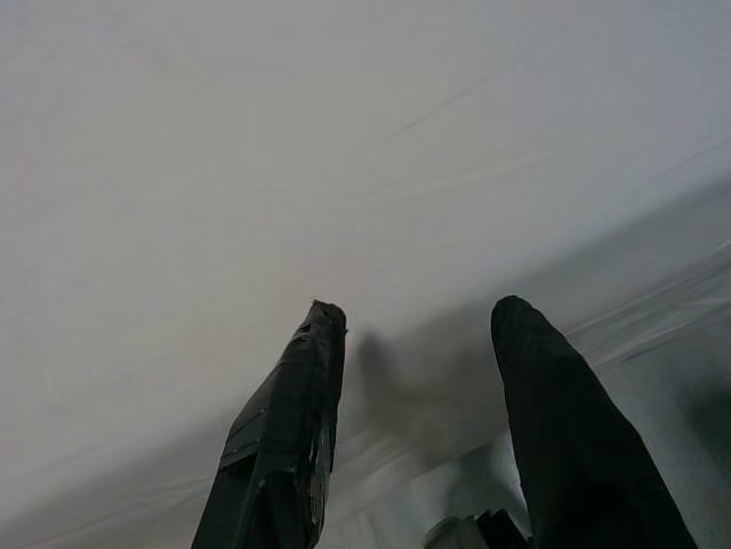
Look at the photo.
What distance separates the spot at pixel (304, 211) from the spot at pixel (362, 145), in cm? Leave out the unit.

3.2

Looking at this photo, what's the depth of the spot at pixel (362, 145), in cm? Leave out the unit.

17.2

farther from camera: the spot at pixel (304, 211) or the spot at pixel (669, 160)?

spot at pixel (304, 211)

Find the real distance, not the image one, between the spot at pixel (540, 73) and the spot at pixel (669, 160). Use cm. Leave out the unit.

5.1

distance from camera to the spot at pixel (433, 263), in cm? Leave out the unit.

14.9

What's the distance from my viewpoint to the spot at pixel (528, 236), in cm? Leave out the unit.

14.4

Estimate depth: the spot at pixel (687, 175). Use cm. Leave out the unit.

14.1

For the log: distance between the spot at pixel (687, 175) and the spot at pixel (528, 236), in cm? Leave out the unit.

5.1

